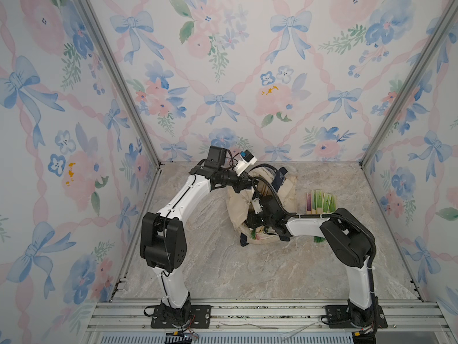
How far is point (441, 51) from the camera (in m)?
0.779
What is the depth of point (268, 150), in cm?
121.1
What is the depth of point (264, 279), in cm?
83.9
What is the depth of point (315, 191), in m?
1.093
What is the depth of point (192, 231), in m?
0.970
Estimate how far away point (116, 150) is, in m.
0.909
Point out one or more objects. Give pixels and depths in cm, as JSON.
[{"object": "aluminium base rail frame", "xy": [234, 324], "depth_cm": 74.7}]
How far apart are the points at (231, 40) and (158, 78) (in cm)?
34.0
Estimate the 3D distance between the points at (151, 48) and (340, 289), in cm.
116.2
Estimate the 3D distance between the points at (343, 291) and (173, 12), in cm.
116.8
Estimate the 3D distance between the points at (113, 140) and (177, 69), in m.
0.393
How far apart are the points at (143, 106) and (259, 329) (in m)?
1.038
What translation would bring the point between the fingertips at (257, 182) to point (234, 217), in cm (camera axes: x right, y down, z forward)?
-9.6, 14.6, 6.2
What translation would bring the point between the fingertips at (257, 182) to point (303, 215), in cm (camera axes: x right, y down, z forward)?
13.7, 10.6, -15.3
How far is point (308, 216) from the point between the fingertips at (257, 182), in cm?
25.6
